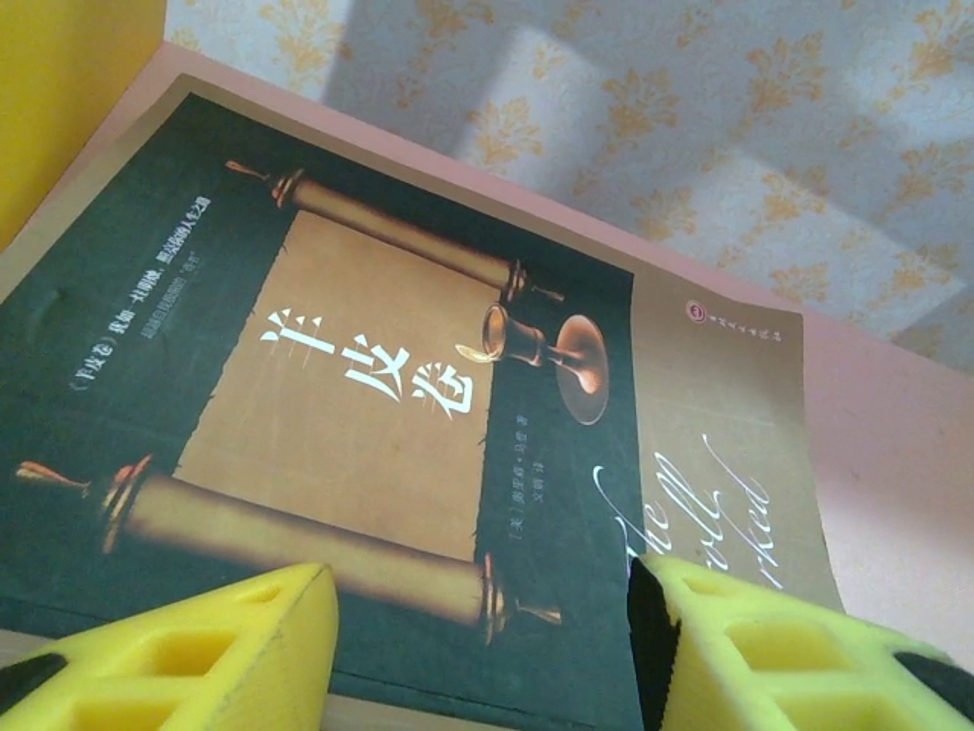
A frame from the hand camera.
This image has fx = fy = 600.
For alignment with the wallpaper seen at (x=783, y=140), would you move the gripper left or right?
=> To center on the wallpaper seen at (x=783, y=140), the arm must translate right.
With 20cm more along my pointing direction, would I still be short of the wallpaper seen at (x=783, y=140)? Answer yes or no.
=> Yes
